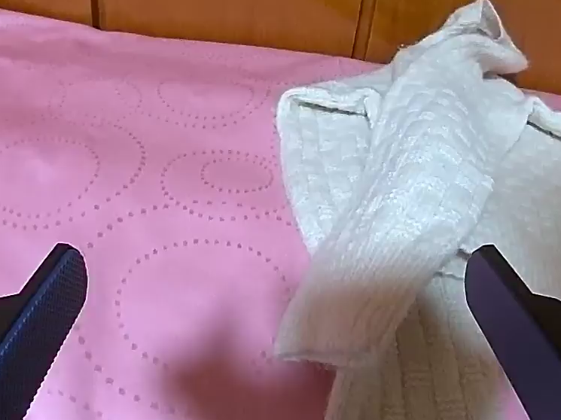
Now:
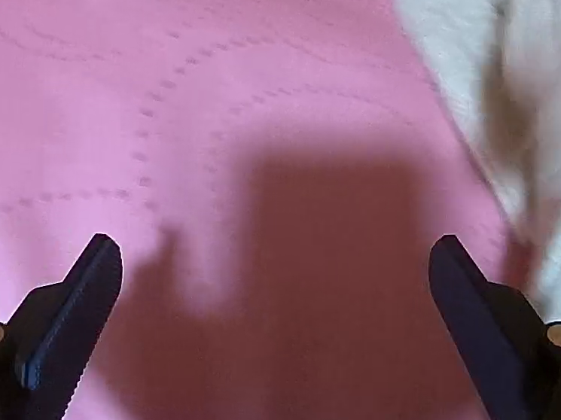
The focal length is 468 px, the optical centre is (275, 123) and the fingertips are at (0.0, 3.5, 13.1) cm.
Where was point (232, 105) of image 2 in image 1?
[136, 257]
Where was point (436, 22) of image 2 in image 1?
[306, 173]
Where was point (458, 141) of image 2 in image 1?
[305, 273]
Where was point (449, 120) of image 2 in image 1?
[306, 255]
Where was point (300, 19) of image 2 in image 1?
[193, 186]
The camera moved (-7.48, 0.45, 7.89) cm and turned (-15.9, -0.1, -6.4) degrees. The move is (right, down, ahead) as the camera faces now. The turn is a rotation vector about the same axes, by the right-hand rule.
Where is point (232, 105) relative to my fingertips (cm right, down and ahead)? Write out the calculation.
Same point in image 1: (136, 257)
Lens distortion: too large to triangulate
Estimated depth: about 21.6 cm
Right of the camera = (x - centre x) * depth / focal length = (232 - 275) * 21.6 / 468 = -2.0 cm
Down from the camera = (y - centre y) * depth / focal length = (105 - 123) * 21.6 / 468 = -0.8 cm
From the fingertips = (right, down, depth) - fingertips = (-2.0, -0.8, 21.6) - (0.0, 3.5, 13.1) = (-2.0, -4.3, 8.5) cm
Between the fingers? no
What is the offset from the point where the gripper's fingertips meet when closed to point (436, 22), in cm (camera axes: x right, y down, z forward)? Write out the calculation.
Same point in image 1: (306, 173)
Lens distortion: too large to triangulate
Estimated depth: about 28.0 cm
Right of the camera: about 10.3 cm
Down from the camera: about -6.5 cm
From the fingertips = (right, down, depth) - fingertips = (10.3, -6.5, 28.0) - (0.0, 3.5, 13.1) = (10.3, -10.0, 14.9) cm
Between the fingers? no
